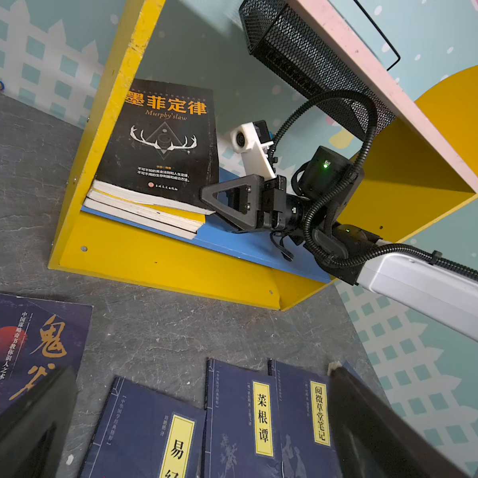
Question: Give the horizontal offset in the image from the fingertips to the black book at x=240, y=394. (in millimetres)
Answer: 70 mm right

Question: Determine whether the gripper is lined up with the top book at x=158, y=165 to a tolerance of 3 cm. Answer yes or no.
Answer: no

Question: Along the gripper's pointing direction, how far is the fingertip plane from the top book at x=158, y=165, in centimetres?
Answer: 26.9 cm

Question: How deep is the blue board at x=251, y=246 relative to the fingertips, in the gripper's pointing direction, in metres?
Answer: 0.328 m

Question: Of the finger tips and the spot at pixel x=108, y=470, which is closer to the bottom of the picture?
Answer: the spot at pixel x=108, y=470

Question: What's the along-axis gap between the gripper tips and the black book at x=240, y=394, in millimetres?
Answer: 212 mm

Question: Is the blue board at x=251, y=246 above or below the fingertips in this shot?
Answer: above

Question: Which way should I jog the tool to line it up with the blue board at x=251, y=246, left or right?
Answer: right

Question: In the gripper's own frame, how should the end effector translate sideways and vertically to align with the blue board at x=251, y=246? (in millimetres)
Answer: 93 mm right / 134 mm down

